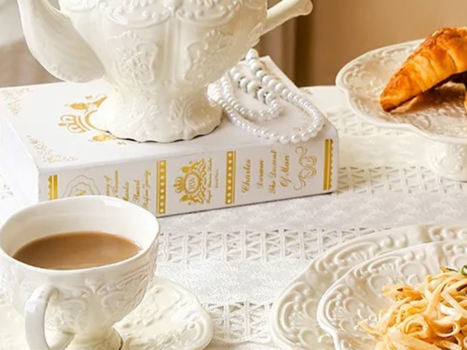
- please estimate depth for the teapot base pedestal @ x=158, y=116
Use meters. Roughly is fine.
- 1.08 m
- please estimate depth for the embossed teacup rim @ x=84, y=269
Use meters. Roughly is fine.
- 0.83 m
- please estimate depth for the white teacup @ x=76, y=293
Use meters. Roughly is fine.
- 0.84 m
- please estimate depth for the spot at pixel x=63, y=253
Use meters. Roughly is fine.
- 0.88 m
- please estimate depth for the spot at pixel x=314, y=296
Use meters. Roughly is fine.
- 0.93 m
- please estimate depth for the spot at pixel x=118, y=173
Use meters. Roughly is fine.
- 1.06 m
